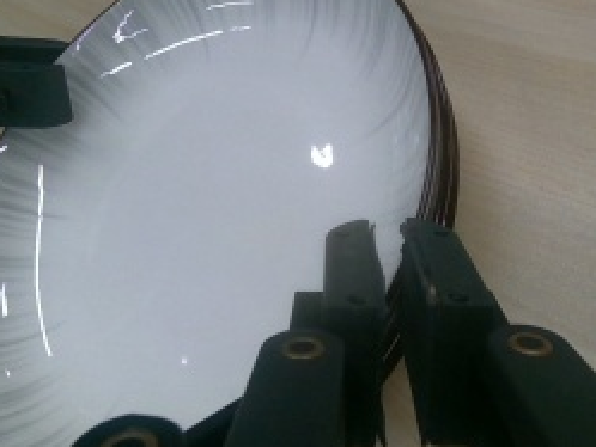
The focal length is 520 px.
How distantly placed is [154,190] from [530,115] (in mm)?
141

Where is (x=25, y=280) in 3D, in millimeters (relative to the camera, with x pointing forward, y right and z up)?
(212, -107, -23)

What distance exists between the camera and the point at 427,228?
0.334 ft

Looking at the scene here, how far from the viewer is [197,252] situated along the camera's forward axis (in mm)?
193

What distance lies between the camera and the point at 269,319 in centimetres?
17.0

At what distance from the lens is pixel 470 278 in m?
0.082

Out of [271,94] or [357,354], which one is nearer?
[357,354]

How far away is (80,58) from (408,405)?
177 millimetres

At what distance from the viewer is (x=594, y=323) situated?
131 millimetres

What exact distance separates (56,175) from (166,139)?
4.7 centimetres

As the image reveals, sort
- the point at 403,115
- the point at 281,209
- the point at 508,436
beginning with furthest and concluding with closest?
the point at 281,209 > the point at 403,115 > the point at 508,436

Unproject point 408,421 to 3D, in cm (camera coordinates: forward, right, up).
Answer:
(14.7, 3.2, -5.7)

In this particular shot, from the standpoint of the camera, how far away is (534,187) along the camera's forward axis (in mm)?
150

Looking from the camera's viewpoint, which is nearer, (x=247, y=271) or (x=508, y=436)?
(x=508, y=436)

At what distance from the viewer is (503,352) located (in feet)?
0.215

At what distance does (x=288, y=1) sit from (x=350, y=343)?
15.0 cm

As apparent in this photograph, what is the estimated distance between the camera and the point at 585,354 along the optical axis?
0.426 feet

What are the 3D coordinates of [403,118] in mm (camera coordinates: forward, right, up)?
(162, 34, 33)

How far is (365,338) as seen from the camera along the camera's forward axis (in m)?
0.076

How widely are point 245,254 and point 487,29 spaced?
0.115 m

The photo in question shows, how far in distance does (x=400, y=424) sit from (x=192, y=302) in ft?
0.273

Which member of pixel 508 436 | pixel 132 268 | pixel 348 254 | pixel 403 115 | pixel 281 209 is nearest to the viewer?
pixel 508 436

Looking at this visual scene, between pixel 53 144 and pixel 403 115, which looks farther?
pixel 53 144
